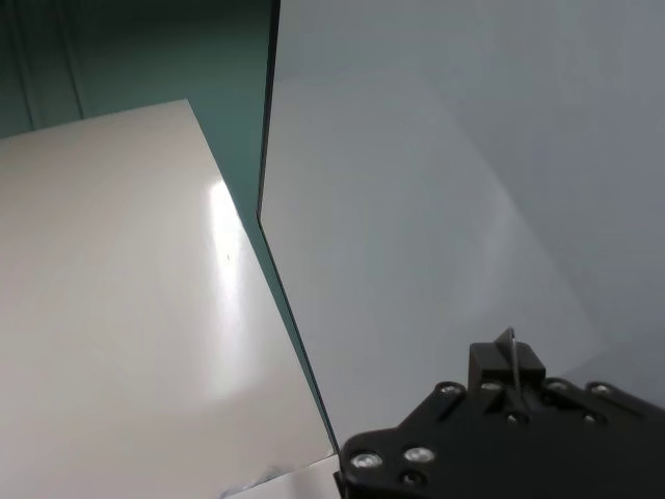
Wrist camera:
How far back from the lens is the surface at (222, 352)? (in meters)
Approximately 1.29 m.
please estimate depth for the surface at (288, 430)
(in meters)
Approximately 1.20 m.
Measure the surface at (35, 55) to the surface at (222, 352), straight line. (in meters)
Approximately 1.13 m.
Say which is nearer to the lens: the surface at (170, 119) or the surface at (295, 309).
The surface at (295, 309).
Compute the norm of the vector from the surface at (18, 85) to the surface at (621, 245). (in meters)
Approximately 1.89 m.
